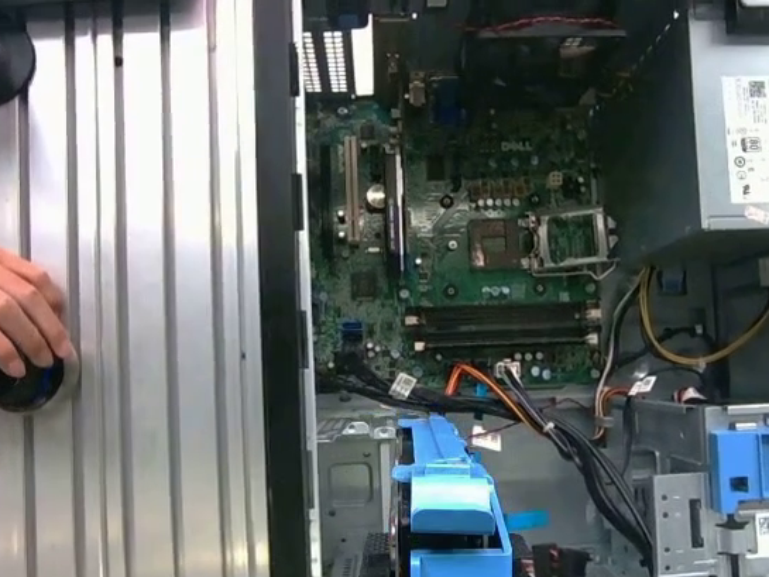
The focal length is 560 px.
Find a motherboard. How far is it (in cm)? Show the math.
Position in the image: (493, 227)
Edge pixels: (456, 360), (459, 119)
Apparent span = sqrt((459 - 456)**2 + (360 - 119)**2) = 241 px
True span ~ 20.2 cm
Depth = focal length * true span / apparent span = 560 * 20.2 / 241 = 46.9 cm
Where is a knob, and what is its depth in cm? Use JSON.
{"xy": [13, 383], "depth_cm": 41.1}
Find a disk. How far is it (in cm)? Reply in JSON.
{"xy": [453, 552], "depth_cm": 11.8}
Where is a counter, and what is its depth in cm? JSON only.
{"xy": [155, 282], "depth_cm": 47.0}
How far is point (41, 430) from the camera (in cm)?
46.1
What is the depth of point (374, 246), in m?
0.46
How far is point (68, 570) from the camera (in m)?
0.46
